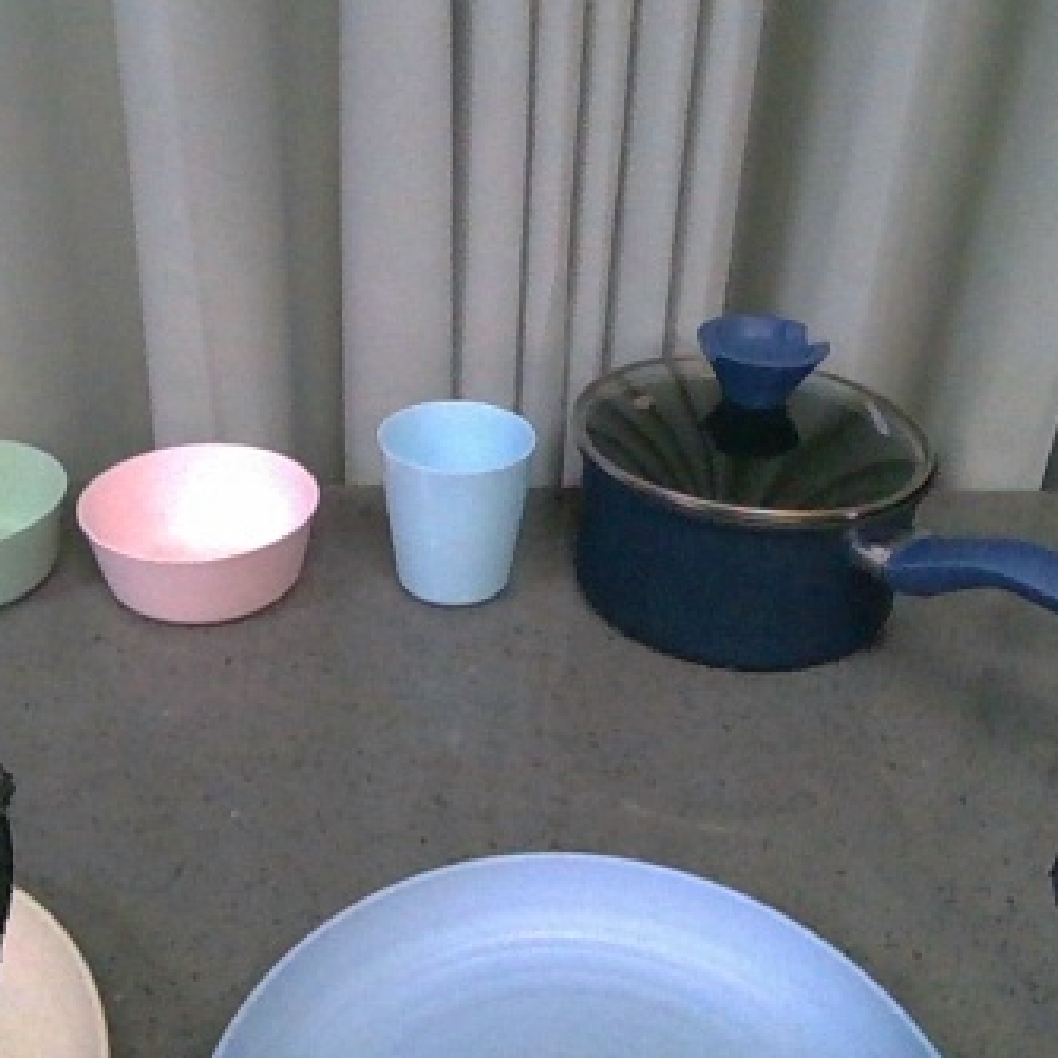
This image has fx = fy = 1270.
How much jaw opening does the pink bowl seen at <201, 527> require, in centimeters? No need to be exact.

11 cm

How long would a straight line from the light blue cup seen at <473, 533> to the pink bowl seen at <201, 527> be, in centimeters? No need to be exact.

15 cm

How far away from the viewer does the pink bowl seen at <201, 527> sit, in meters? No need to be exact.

0.66 m

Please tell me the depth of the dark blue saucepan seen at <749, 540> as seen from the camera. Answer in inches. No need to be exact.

21 in

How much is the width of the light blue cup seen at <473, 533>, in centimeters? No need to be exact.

6 cm

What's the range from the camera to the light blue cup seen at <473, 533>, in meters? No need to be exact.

0.59 m

